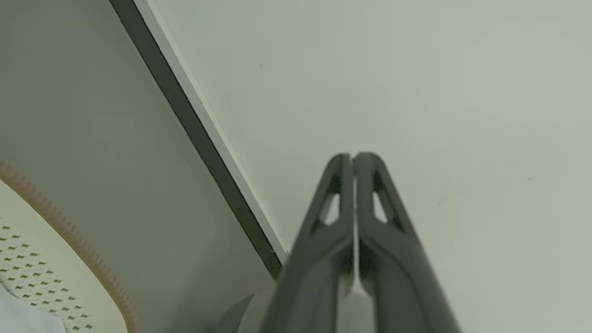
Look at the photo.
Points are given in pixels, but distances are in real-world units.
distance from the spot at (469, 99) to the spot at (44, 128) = 61.6 cm
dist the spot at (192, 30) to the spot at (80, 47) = 16.5 cm
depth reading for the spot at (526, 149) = 71.9 cm
